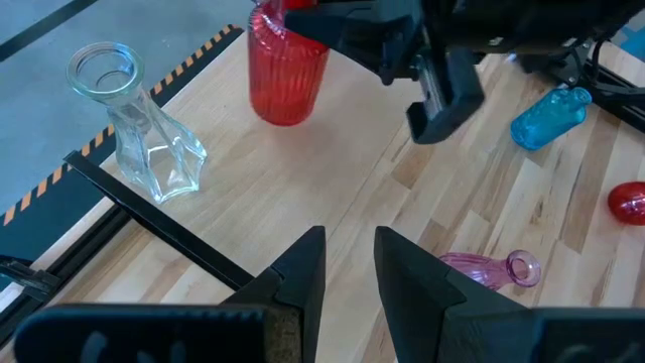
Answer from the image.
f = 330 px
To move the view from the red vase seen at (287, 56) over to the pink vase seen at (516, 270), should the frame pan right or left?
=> right
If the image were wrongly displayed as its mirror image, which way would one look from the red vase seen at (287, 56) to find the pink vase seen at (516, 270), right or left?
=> left
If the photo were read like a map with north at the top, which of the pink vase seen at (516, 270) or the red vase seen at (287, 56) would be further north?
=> the red vase
